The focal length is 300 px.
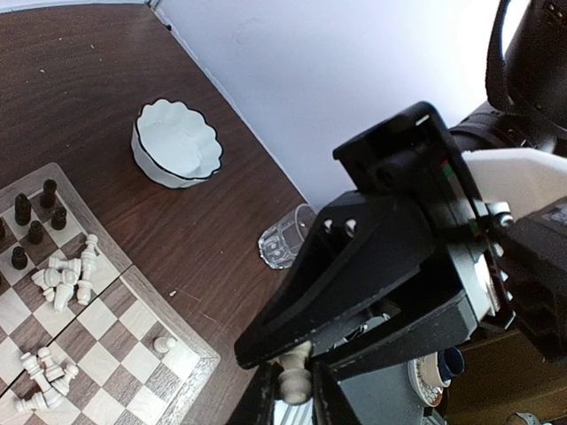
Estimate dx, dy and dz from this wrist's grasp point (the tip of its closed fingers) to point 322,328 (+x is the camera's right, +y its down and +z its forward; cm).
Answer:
(0.9, -1.8, 0.1)

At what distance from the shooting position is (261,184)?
0.543 meters

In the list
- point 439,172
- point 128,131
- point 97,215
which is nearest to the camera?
point 439,172

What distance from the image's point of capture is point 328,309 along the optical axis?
93mm

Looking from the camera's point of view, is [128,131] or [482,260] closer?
[482,260]

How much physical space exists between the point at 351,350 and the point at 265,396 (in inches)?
1.64

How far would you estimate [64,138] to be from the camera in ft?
0.926

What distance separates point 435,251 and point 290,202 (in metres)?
0.495

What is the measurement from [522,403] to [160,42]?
2619 mm

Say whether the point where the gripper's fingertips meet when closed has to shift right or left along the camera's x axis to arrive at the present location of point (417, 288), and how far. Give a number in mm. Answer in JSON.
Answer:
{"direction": "right", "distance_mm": 51}

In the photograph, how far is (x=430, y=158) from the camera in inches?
3.55

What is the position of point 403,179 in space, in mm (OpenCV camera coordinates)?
(34, -13, 87)

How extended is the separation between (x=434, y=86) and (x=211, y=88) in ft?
1.429

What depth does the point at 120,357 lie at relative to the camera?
0.225 metres

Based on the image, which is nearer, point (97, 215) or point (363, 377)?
point (97, 215)

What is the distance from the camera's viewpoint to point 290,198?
0.590 metres

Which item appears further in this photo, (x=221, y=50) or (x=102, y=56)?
(x=221, y=50)

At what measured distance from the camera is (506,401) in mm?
1472

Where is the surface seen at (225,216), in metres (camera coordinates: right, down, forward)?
(-0.100, -0.008, 0.442)

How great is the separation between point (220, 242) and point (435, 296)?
1.136 feet

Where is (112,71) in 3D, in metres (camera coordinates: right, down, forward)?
(-0.283, -0.238, 0.375)

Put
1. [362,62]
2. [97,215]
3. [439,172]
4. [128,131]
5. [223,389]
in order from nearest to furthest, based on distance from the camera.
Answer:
[439,172]
[97,215]
[223,389]
[128,131]
[362,62]

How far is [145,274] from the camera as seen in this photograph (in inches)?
12.06

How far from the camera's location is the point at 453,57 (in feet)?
1.428

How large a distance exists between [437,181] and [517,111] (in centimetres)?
7.3

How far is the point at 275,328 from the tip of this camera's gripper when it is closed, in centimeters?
1.9

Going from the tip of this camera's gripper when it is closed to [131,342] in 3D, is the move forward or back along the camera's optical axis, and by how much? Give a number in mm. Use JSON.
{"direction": "forward", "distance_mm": 147}
